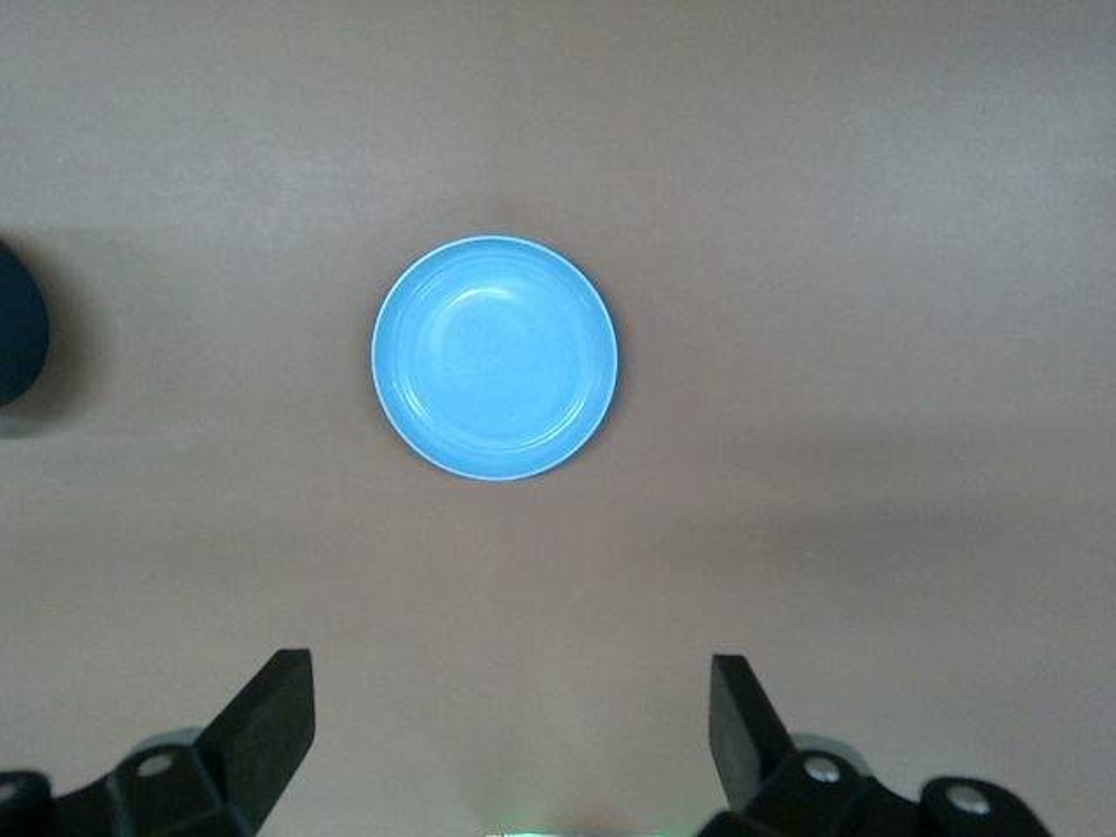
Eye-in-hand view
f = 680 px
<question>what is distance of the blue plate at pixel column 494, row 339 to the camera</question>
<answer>56.0 cm.</answer>
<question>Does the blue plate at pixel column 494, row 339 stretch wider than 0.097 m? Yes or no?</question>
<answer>Yes.</answer>
